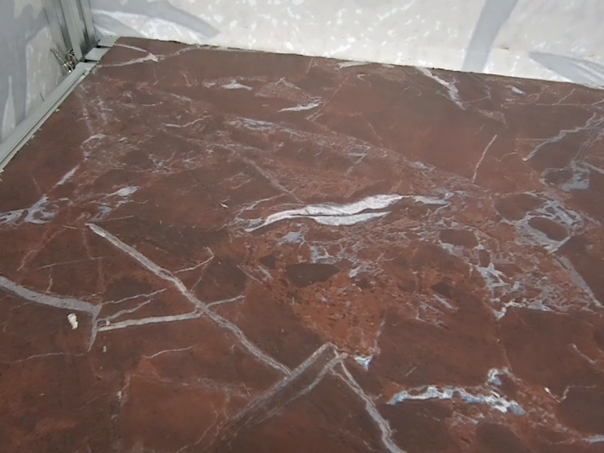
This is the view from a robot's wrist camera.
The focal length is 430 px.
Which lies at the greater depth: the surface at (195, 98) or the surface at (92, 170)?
surface at (195, 98)
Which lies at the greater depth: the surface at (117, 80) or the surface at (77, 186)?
surface at (117, 80)
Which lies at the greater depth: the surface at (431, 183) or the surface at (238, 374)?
surface at (431, 183)
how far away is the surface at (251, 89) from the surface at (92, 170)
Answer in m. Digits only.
0.146
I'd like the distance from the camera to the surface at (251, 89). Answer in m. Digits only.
0.354
